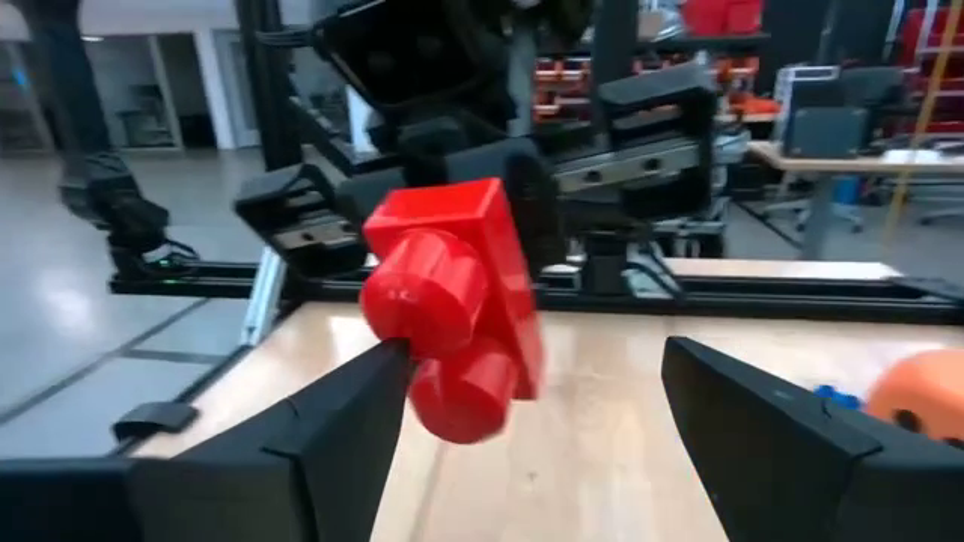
### What's the left-right and up-down distance between where the gripper is pointing and the red block at (x=446, y=292)? Measure in metres. Answer in JSON. Use signs: + is right and down.
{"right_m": -0.018, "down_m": -0.016}

### what depth is the red block at (x=446, y=292) at
Measure in metres. Answer in JSON.
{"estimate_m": 0.102}

